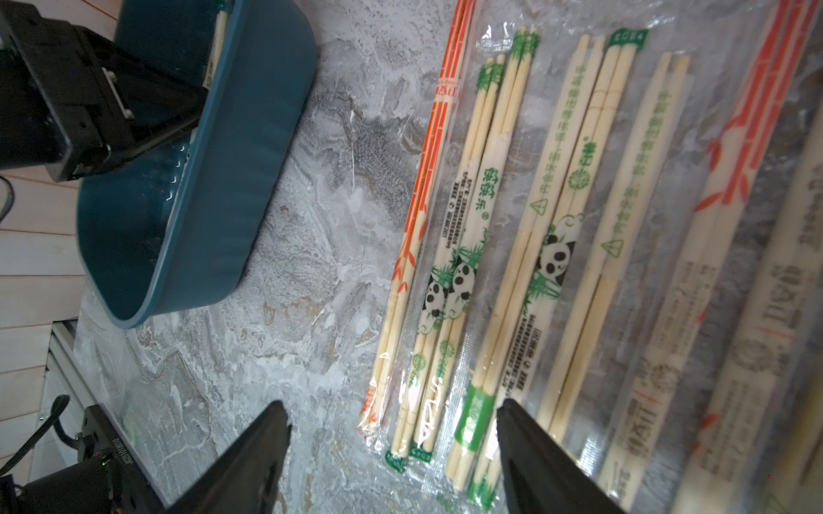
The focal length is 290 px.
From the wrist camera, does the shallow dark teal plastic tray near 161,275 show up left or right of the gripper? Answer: Hmm, left.
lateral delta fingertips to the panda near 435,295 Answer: Just about 1.9 cm right.
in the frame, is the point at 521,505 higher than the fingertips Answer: Nope.
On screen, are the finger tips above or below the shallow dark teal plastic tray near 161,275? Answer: The finger tips appear below the shallow dark teal plastic tray near 161,275 in the image.
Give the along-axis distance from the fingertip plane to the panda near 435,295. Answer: 6.2 cm more.
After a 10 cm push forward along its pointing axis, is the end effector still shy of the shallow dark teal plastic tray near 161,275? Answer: nope
